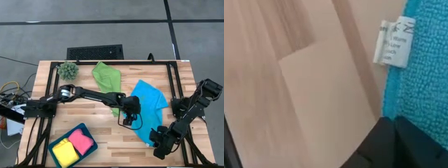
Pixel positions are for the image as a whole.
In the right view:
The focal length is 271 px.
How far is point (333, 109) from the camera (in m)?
0.14
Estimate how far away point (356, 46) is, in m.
0.13
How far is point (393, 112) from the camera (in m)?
0.12
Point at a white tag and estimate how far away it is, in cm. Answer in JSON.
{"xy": [394, 42], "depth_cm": 11.7}
